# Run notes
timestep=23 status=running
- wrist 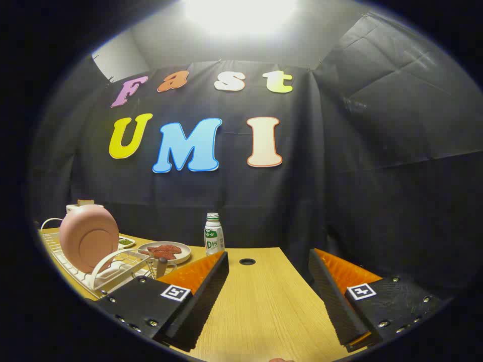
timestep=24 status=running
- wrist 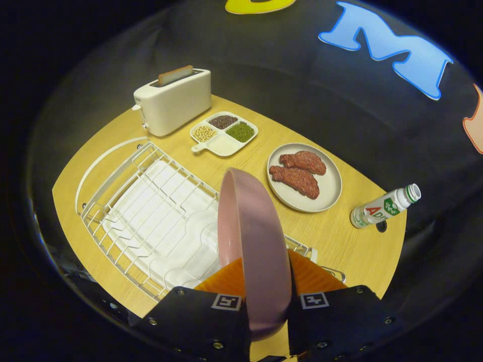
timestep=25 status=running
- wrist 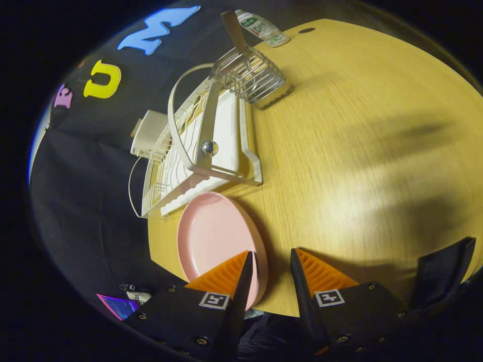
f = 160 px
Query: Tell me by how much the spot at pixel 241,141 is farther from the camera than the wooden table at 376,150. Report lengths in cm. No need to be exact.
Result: 11
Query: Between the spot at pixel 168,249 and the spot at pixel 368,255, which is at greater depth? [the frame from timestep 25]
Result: spot at pixel 168,249
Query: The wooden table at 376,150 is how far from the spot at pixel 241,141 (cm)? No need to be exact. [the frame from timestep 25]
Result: 16
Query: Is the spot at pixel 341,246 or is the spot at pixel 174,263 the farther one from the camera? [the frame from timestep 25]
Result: spot at pixel 174,263
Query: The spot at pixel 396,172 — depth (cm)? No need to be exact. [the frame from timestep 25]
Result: 9
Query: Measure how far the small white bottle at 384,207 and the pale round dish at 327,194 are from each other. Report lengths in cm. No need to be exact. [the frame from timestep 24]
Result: 15
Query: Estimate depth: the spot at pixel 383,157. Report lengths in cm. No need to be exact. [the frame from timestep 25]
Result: 10
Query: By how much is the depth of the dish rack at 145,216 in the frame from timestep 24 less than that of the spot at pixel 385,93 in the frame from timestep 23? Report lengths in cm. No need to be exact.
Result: 6
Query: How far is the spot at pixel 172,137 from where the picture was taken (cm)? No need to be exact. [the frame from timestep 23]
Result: 78
